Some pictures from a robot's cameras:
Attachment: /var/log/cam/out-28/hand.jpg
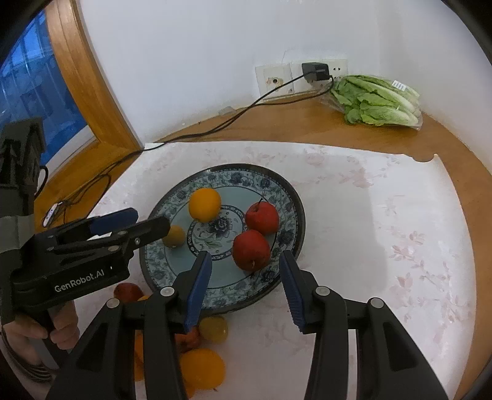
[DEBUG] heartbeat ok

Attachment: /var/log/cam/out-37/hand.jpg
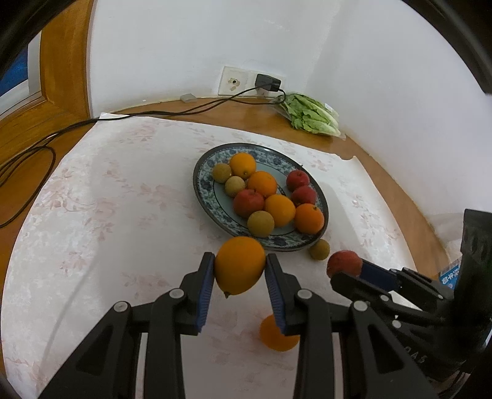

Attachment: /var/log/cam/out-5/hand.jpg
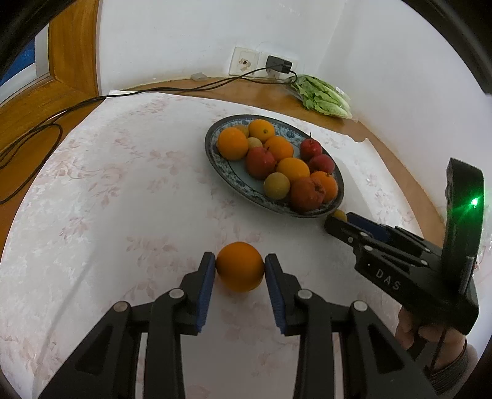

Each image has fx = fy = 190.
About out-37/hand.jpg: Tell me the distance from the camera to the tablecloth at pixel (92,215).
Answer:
15.5cm
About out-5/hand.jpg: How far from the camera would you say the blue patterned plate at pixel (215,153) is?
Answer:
19.2cm
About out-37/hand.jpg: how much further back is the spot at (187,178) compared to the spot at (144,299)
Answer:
9.7cm
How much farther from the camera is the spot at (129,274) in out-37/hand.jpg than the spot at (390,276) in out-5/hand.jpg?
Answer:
5.0cm
